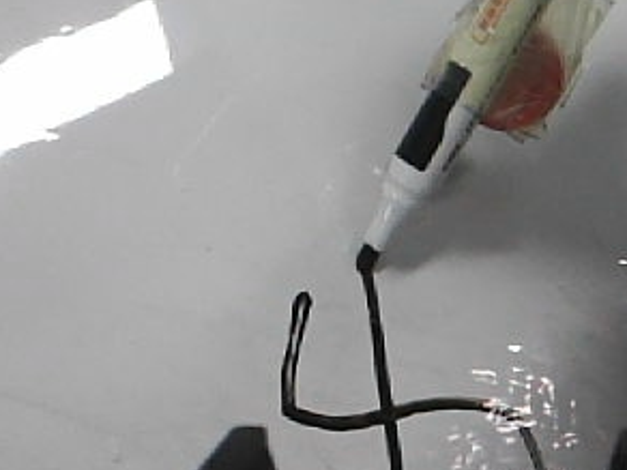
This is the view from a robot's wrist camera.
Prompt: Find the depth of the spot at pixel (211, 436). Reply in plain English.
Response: The depth of the spot at pixel (211, 436) is 0.242 m.

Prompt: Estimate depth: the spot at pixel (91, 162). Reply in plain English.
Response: The estimated depth of the spot at pixel (91, 162) from the camera is 0.263 m.

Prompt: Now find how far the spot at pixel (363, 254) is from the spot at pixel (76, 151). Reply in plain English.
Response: The straight-line distance between the spot at pixel (76, 151) and the spot at pixel (363, 254) is 0.076 m.

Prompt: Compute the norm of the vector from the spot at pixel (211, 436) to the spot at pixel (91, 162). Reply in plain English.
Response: The distance of the spot at pixel (211, 436) from the spot at pixel (91, 162) is about 0.073 m.

